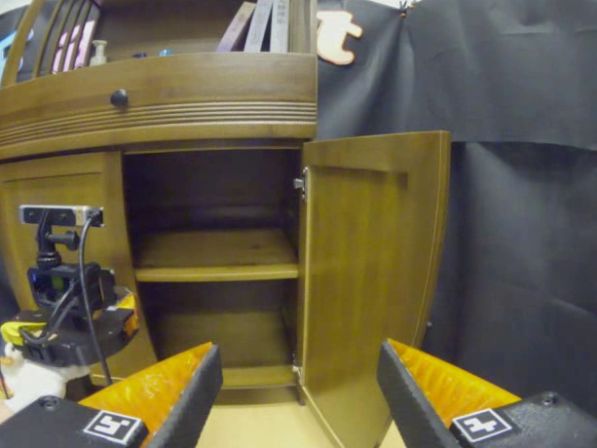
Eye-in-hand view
Please report the distance between the lens and point (460, 283). [metres] -> 0.934
Is point (148, 207) nearer than 0.5 m to the camera or not? -> Nope
Point (117, 203) is how far from point (242, 79) in metres? -> 0.267
So how far away from us is point (242, 79) in this picture in metres? -> 0.374
